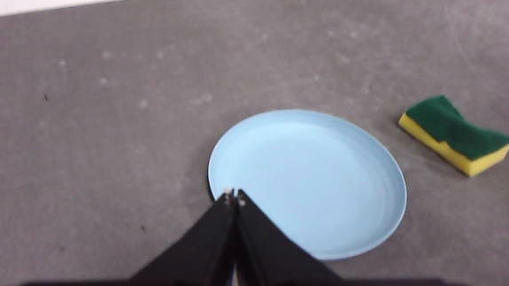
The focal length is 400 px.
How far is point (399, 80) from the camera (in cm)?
60.1
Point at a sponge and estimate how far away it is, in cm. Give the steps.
Location: (455, 135)
Endpoints: (441, 156), (464, 119)
Apparent size = sqrt((464 - 441)^2 + (156 - 119)^2) = 44 px
True size: about 5.0 cm
Depth = focal length * true size / apparent size = 400 * 5.0 / 44 = 45.5 cm
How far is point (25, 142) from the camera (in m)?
0.48
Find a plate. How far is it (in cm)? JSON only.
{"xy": [308, 181], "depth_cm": 44.0}
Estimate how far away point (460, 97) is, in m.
0.57
